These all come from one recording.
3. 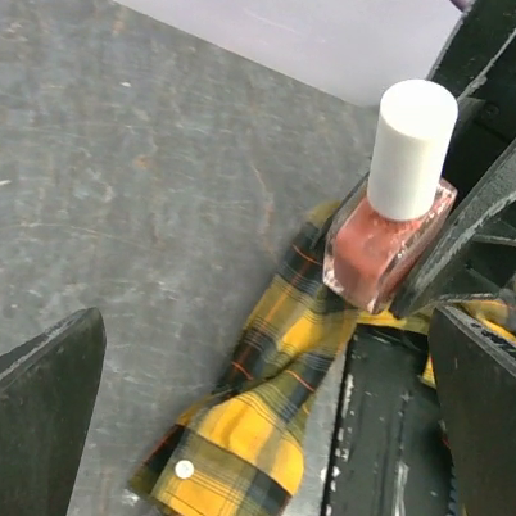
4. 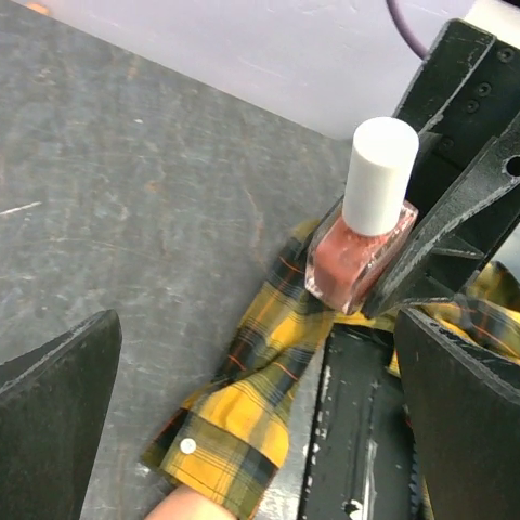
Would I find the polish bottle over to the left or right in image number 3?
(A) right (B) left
(A) right
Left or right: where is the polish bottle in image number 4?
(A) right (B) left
(A) right
